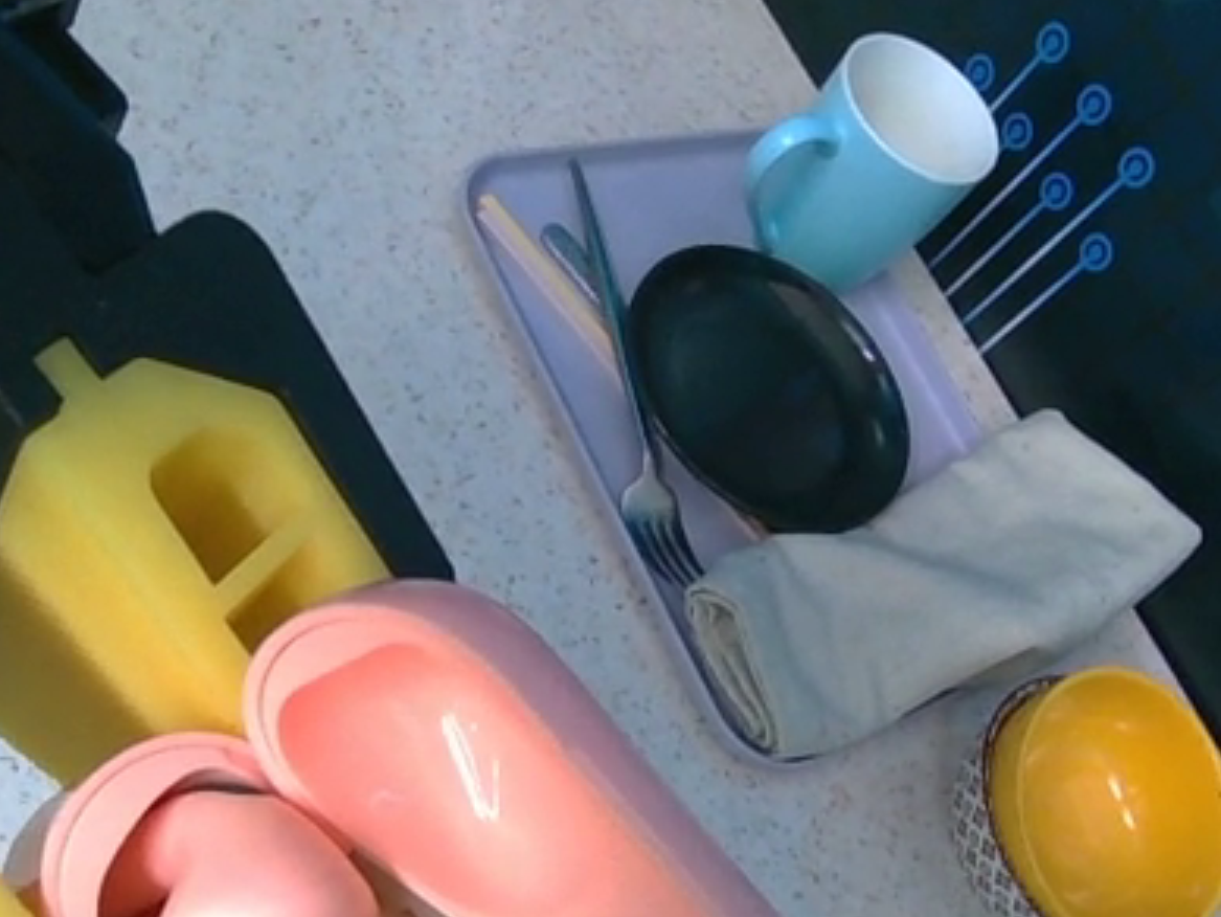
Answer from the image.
Suppose a half-photo thumbnail must exclude the part of the folded grey cloth located at x=936, y=579. Which half, right or left, should it show?
A) right B) left
=> B)
If you swept your gaze across the photo from one side edge to the other, which edge, right or left, should you start from to reach the folded grey cloth located at x=936, y=579 as early as possible?
A) right B) left
=> A)
If this photo were cropped to just its left half, would most of the pale blue mug survive the crop?
A) no B) yes
=> A)
